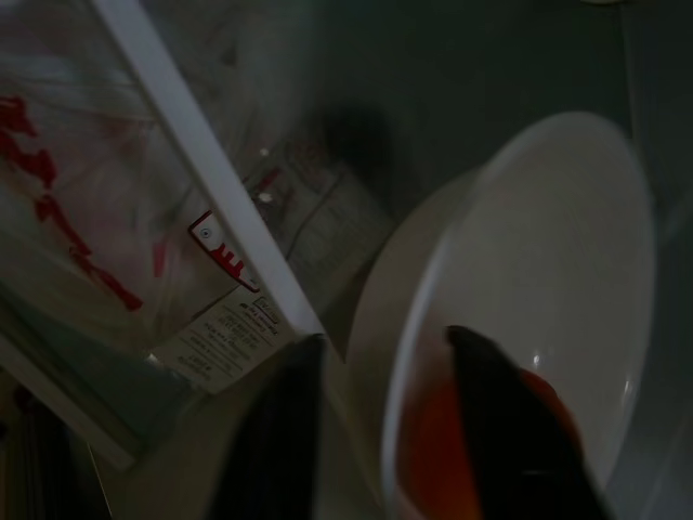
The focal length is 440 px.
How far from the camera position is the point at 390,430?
0.308 ft

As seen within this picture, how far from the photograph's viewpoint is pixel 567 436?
71 mm

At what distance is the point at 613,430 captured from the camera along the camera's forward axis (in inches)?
7.90

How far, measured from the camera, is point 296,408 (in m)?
0.08

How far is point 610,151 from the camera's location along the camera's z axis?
0.14 m

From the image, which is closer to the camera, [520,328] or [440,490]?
[440,490]

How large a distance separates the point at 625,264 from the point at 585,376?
5.7 centimetres

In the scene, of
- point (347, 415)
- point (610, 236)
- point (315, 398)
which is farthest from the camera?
point (610, 236)

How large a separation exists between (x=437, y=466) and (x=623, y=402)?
149 millimetres

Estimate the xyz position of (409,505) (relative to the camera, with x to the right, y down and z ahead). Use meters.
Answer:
(0.014, 0.058, 0.102)

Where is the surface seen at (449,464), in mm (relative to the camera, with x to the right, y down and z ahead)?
(24, 49, 104)

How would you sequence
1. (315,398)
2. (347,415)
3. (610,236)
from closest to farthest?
(315,398)
(347,415)
(610,236)

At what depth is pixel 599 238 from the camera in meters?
0.16

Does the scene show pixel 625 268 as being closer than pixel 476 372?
No

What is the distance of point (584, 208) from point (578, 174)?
0.65 inches

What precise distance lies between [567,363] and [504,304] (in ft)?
0.20

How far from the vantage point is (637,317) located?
191mm

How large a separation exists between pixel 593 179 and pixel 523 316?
62mm

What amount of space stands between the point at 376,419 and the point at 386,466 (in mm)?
11

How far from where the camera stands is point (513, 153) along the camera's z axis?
0.12m

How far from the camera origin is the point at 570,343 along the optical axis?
195 mm

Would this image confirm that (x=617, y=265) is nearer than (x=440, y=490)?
No

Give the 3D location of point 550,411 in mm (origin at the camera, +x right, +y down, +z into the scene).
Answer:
(36, 27, 77)
